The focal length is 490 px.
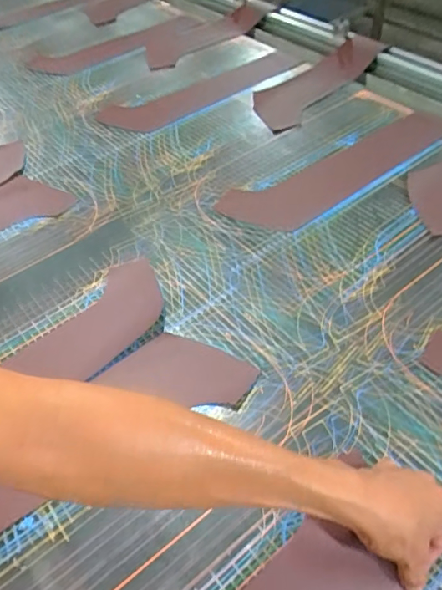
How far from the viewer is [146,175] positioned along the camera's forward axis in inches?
32.65

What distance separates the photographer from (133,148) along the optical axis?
88.4 centimetres

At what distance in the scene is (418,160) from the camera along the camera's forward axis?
771 mm

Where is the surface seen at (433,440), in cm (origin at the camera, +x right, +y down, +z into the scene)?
(21.7, 14.9, 49.2)

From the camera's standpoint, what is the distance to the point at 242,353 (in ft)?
1.917

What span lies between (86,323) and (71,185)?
0.301m

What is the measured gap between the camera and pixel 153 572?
440 mm

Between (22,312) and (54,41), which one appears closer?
(22,312)

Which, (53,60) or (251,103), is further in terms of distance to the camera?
(53,60)

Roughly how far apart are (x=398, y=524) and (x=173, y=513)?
218 millimetres

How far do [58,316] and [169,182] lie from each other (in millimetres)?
297

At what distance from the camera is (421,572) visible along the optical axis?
382 millimetres

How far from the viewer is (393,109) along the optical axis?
2.806ft

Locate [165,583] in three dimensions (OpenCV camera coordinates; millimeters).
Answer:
(-50, 259, 433)

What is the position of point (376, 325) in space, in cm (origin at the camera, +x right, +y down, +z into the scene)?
(18.9, 3.7, 58.9)

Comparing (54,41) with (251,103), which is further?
(54,41)

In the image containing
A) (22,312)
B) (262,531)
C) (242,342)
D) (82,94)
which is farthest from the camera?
(82,94)

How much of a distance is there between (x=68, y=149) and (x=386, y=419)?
0.719m

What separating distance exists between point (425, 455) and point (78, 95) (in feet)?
3.036

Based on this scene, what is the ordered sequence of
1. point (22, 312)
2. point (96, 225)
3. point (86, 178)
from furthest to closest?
point (86, 178)
point (96, 225)
point (22, 312)

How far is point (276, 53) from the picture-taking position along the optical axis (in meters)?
1.018

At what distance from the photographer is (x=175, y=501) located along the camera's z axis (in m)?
0.345

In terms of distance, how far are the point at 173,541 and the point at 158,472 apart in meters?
0.168
